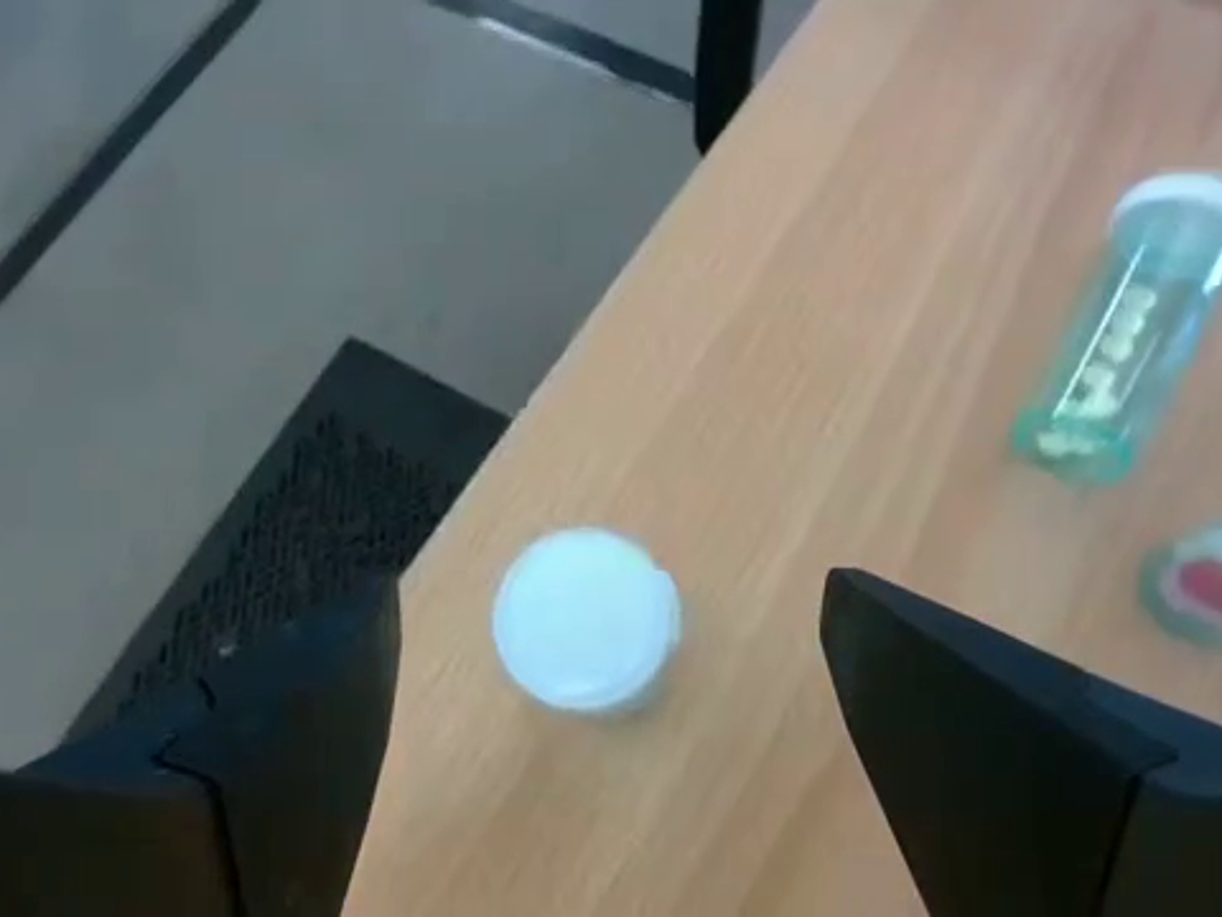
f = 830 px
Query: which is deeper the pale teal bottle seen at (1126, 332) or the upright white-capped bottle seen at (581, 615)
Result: The pale teal bottle.
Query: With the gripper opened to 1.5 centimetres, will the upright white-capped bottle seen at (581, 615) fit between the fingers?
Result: No.
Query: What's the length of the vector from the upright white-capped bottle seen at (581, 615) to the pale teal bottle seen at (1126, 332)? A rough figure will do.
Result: 14 centimetres.
